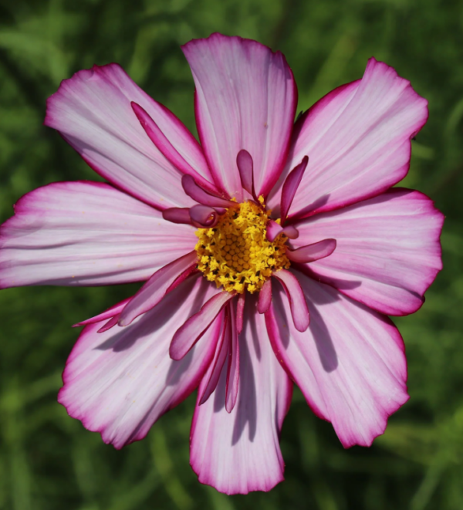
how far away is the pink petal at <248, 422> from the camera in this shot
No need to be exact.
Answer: 121 mm
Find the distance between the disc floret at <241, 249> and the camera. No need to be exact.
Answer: 121 mm
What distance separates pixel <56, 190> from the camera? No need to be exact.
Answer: 119 mm
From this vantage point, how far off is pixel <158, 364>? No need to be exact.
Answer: 122 mm
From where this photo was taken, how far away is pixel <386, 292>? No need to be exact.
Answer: 111 mm
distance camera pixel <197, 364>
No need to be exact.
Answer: 123 mm
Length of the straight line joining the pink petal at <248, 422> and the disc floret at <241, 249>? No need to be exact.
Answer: 29 mm
